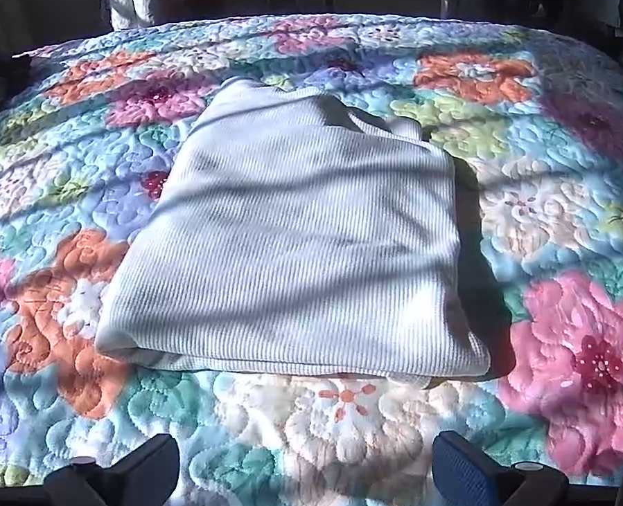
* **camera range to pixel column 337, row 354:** 13.1 inches
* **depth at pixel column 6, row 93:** 28.8 inches
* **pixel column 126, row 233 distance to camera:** 18.0 inches
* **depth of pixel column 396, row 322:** 13.3 inches
